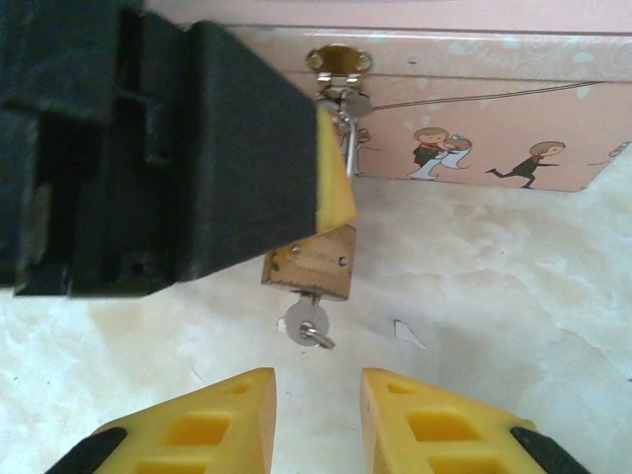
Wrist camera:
Camera-to-small silver key seen at (303, 322) range? In cm, please. 12.5 cm
If I'm looking through this camera, how far away is the point at (562, 189)? In cm, please. 18.6 cm
For the log: distance between the pink picture-printed tin box seen at (513, 109) and the point at (21, 272)? In cm, please. 15.5 cm
Range to the pink picture-printed tin box seen at (513, 109)? In cm, please. 14.3 cm
Tell me the distance from the camera to the tiny brass-gold metal padlock seen at (309, 262). In cm, please. 12.4 cm
What's the z-distance of the point at (208, 395) from the camera? In cm, please. 7.6 cm
The tiny brass-gold metal padlock seen at (309, 262) and the small silver key seen at (303, 322): distance? In cm, please. 2.0 cm
please estimate depth for the point at (308, 365)
In cm, please. 16.5 cm
